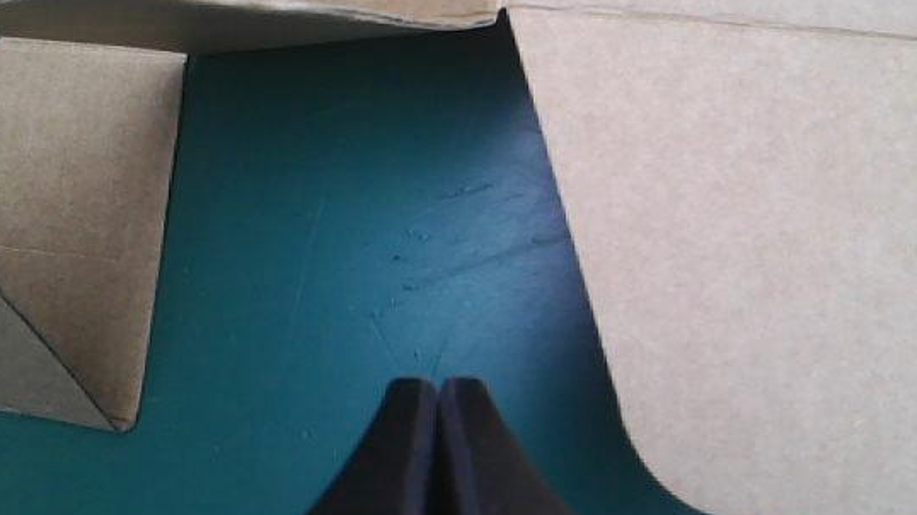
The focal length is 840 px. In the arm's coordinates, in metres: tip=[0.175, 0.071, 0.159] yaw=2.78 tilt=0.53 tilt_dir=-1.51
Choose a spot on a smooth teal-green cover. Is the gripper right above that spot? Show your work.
Smooth teal-green cover: at (365, 227)
Going straight down, the gripper lands at: (520, 388)
Offset right in the picture ≈ -0.044 m
Offset up in the picture ≈ 0.042 m
Picture right, in the arm's axes = (cos(yaw), sin(yaw)) = (cos(2.78), sin(2.78)) = (-0.935, 0.354)
Picture up, in the arm's axes = (-sin(yaw), cos(yaw)) = (-0.354, -0.935)
Move = offset right × picture right + offset up × picture up = -0.044 × (-0.935, 0.354) + 0.042 × (-0.354, -0.935) = (0.026, -0.055) m
New position = tip + move = (0.175, 0.071) + (0.026, -0.055) = (0.201, 0.016) m
Length of the move = √(0.026² + (-0.055)²) = 0.061 m
Lined up (within 0.02 m)? 0.061 ≥ 0.02, so no
